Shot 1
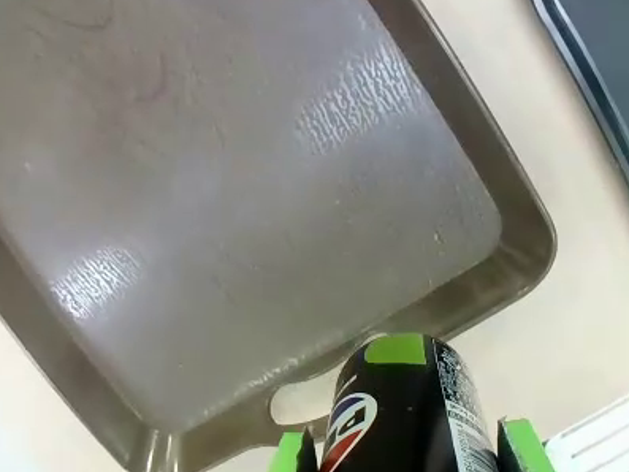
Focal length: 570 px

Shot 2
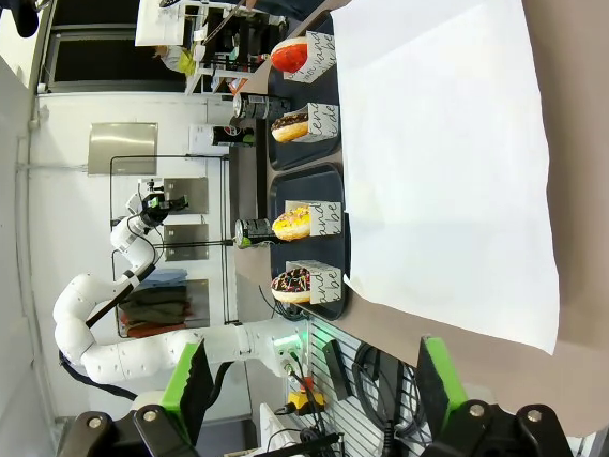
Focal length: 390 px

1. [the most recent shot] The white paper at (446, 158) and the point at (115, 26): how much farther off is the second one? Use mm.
3207
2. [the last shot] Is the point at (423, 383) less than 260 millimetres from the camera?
Yes
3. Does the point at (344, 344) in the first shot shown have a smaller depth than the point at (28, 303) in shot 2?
Yes
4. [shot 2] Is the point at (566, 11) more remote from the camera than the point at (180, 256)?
No
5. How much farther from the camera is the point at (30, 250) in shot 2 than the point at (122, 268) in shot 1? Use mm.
3142
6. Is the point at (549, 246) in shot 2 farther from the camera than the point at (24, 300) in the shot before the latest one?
No
